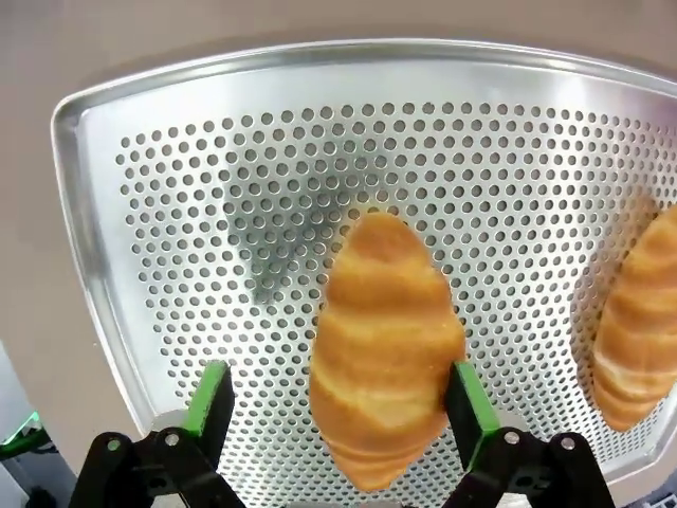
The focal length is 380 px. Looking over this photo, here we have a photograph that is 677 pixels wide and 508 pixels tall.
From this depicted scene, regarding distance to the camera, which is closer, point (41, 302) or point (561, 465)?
point (561, 465)

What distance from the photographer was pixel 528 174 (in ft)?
0.50

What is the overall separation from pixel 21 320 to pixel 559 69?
321mm

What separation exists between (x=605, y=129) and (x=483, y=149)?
0.07 m

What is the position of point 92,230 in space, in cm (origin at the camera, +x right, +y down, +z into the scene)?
(-11.8, -1.5, 15.7)

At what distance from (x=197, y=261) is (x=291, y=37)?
4.13 inches

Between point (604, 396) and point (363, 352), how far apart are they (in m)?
0.15

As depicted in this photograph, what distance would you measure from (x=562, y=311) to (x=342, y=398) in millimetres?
125

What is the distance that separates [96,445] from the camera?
80 mm

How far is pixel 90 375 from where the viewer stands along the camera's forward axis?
19.0 cm

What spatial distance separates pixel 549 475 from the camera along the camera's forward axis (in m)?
0.08

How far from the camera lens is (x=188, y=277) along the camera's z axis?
168 mm

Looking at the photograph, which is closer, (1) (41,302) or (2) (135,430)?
(1) (41,302)

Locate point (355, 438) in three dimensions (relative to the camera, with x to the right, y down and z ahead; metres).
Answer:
(0.006, 0.070, 0.140)

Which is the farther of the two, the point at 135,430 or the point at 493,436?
the point at 135,430

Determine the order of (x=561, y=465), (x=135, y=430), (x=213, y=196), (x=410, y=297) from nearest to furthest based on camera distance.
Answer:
(x=561, y=465) → (x=410, y=297) → (x=213, y=196) → (x=135, y=430)

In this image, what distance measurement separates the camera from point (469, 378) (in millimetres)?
119

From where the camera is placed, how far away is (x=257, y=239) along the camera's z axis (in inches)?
6.37

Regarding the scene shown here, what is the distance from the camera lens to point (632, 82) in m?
0.13

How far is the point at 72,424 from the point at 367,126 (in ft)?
0.88

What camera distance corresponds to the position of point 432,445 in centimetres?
20.5

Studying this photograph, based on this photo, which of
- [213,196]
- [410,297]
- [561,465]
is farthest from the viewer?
[213,196]

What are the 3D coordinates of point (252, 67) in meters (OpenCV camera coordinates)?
(-0.034, -0.076, 0.135)
